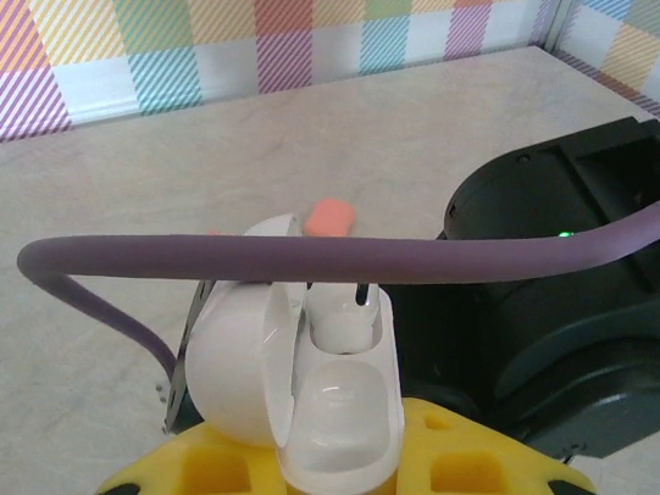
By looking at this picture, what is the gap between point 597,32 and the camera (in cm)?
86.5

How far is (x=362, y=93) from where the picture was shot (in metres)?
0.736

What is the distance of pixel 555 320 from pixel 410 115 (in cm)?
62.1

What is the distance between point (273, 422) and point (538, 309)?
0.268 ft

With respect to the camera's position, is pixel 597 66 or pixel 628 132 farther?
pixel 597 66

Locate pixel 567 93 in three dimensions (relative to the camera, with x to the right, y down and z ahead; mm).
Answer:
(391, -254, 775)

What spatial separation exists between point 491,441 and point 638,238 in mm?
56

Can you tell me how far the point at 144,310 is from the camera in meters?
0.433

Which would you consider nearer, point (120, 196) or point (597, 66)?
point (120, 196)

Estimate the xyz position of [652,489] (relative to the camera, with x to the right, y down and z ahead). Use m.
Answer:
(0.237, 0.178, 0.344)

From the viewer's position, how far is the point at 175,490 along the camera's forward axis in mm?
60

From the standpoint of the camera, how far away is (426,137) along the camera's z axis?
2.159 ft

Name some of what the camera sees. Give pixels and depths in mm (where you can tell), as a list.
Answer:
- white charging case [343,393]: 80 mm
- purple cable [321,256]

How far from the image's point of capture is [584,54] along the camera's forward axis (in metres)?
0.899

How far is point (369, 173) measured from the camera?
1.942ft

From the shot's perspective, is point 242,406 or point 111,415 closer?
point 242,406

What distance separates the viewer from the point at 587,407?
11.1 centimetres

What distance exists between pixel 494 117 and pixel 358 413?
27.96 inches
